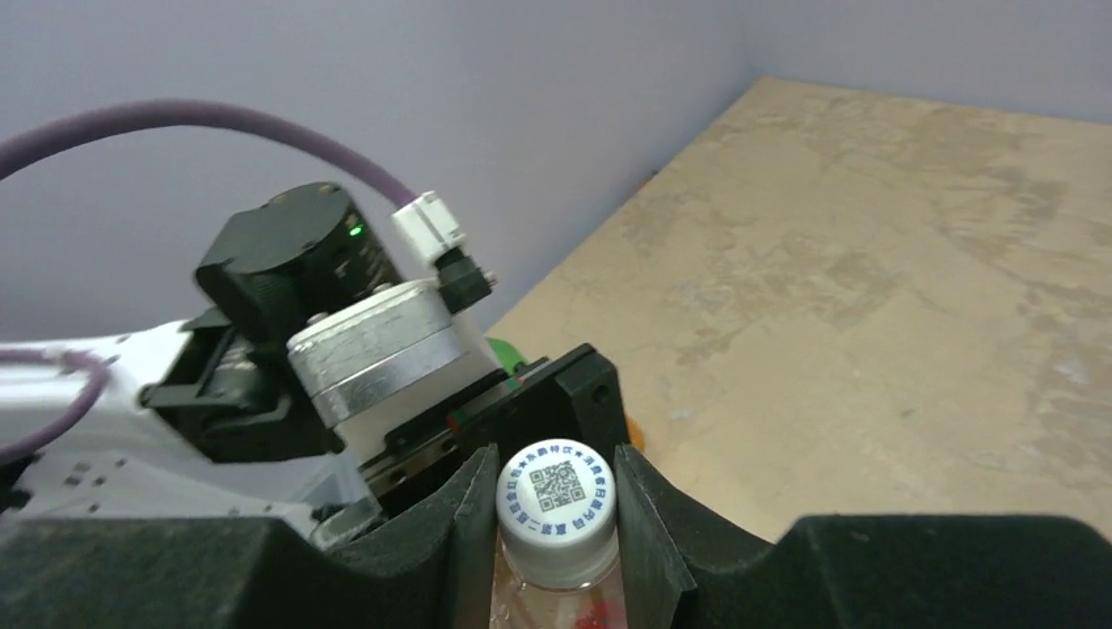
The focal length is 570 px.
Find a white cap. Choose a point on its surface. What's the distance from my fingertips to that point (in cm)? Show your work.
Where the fingertips would meet: at (556, 461), depth ≈ 14.6 cm
White cap: at (557, 492), depth ≈ 11.7 cm
Ahead = object depth − fingertip depth = 11.7 − 14.6 = -2.9 cm
Right of the fingertips ≈ 0.1 cm
Down from the fingertips ≈ -0.1 cm
Total distance = √(ahead² + right² + down²) = √((-2.9)² + 0.1² + (-0.1)²) = 2.9 cm
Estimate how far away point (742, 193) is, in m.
0.70
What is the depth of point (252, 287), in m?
0.21
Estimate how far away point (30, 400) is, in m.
0.29
